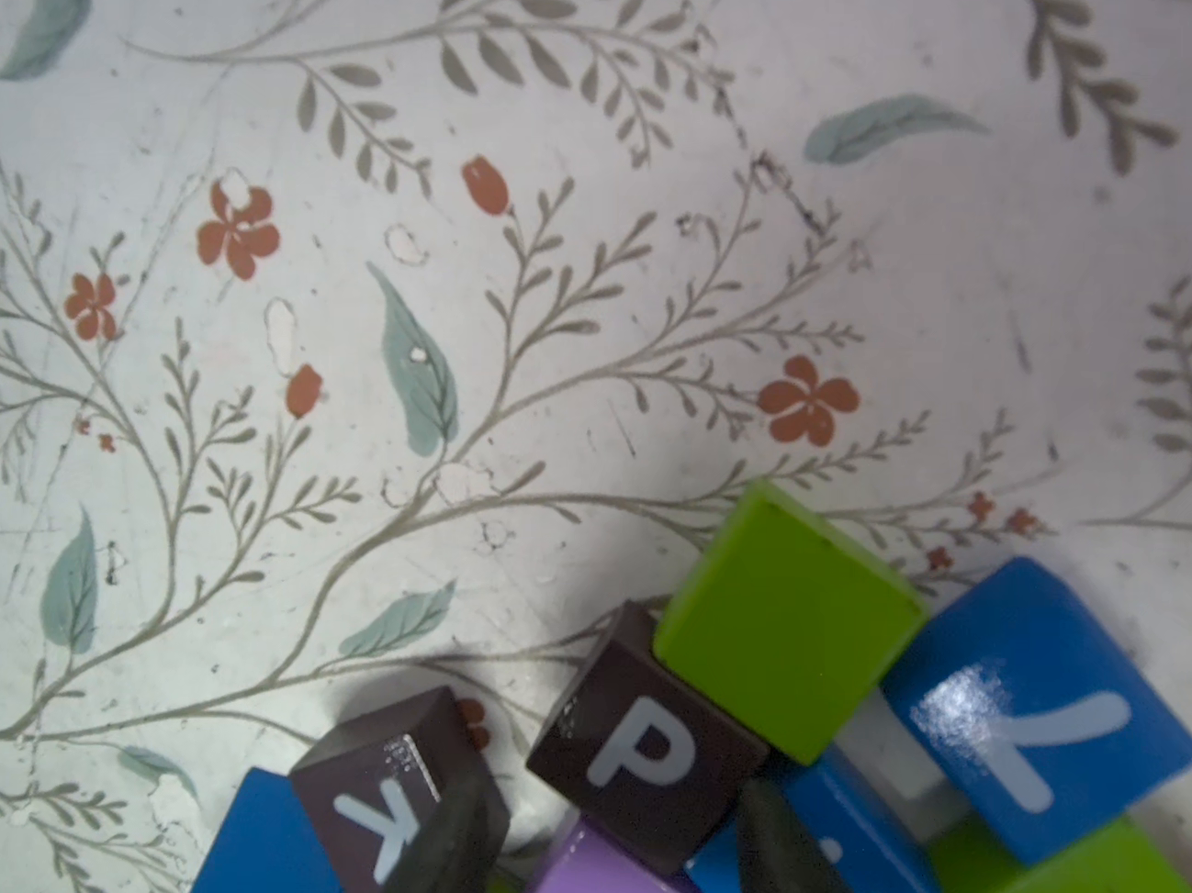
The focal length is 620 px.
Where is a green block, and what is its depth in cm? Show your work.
Location: (793, 617)
Edges: (699, 560), (873, 686)
Size in pixels = sqrt((873 - 699)^2 + (686 - 560)^2) = 215 px
Actual size ≈ 3.1 cm
Depth = focal length * actual size / size in pixels = 620 * 3.1 / 215 = 8.9 cm
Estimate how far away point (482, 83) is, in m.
0.101
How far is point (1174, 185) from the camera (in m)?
0.087
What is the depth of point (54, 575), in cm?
13.4
